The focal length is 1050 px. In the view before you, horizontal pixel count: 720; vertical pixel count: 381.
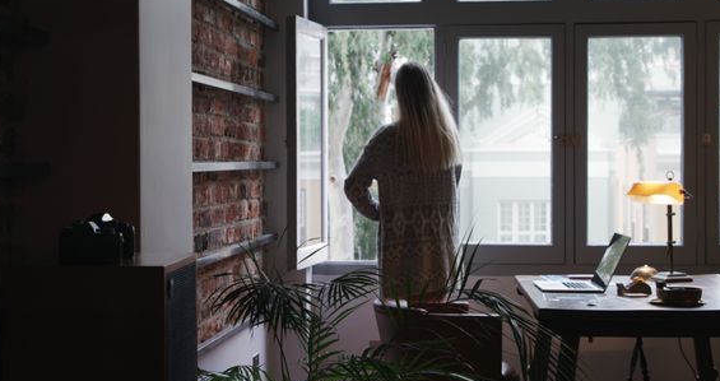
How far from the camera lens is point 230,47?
4.93 m

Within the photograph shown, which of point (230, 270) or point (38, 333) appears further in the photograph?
point (230, 270)

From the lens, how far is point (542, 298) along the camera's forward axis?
460 centimetres

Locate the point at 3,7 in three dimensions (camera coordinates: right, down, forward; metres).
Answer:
(-1.03, -0.53, 3.03)

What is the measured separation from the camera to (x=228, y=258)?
15.9 feet

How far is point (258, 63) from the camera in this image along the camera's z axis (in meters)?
5.57

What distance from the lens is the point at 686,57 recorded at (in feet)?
19.4

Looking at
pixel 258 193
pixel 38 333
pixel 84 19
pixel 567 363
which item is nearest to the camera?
pixel 38 333

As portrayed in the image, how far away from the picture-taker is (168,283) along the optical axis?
264 cm

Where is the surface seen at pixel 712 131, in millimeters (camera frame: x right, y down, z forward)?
(1980, -329, 5913)

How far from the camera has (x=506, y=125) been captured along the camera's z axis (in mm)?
6028

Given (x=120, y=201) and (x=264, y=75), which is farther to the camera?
(x=264, y=75)

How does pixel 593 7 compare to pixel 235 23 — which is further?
pixel 593 7

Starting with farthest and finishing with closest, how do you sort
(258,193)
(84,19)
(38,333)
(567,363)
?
1. (258,193)
2. (567,363)
3. (84,19)
4. (38,333)

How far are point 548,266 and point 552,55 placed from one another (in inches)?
47.3

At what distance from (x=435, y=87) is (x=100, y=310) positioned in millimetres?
2449

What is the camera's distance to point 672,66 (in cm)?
595

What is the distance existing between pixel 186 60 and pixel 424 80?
133 cm

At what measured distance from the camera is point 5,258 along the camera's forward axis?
3.04 m

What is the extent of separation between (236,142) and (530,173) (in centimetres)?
184

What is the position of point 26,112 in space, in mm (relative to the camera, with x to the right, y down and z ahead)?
(-1010, -235, 3185)

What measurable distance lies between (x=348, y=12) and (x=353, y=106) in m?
0.54

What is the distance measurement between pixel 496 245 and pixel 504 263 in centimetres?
11
